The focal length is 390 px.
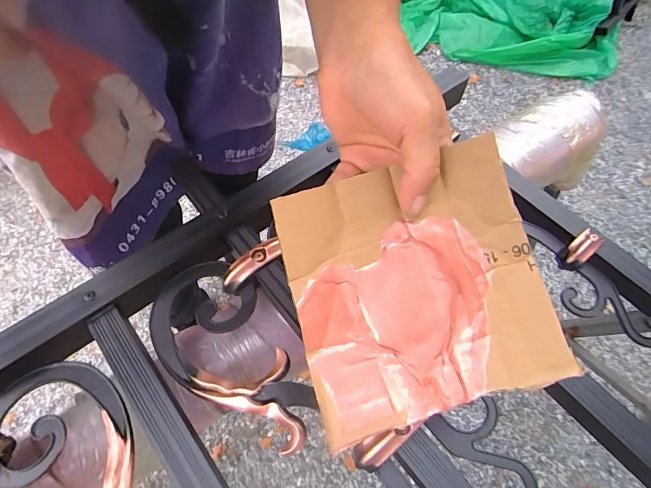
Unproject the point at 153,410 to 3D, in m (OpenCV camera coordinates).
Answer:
(-0.130, 0.125, 0.292)

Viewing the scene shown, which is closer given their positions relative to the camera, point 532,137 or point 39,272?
point 532,137

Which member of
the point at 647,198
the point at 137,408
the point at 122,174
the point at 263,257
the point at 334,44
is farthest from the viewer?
the point at 647,198

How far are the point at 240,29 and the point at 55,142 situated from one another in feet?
0.734

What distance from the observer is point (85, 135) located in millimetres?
400

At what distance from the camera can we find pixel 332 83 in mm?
242

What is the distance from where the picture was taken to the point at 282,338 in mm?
371

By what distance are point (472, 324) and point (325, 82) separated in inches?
7.13

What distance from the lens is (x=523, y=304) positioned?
0.243 metres

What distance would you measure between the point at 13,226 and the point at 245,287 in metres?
1.070

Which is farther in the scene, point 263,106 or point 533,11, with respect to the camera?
point 533,11

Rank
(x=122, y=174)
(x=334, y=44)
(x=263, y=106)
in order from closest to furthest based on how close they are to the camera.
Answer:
(x=334, y=44) → (x=122, y=174) → (x=263, y=106)

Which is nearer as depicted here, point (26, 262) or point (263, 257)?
point (263, 257)

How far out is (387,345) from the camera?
0.247 meters

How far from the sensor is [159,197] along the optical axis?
1.736 feet

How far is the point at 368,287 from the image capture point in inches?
9.89

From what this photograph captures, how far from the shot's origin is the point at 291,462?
857 mm

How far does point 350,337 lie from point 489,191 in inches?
5.04

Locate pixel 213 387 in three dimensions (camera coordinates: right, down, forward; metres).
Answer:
(-0.090, 0.116, 0.313)

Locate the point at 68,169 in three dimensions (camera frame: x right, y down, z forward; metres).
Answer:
(-0.259, -0.075, 0.391)

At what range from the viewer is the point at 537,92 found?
139.3 cm

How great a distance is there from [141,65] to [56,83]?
0.080 meters

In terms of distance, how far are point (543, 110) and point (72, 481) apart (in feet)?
2.108
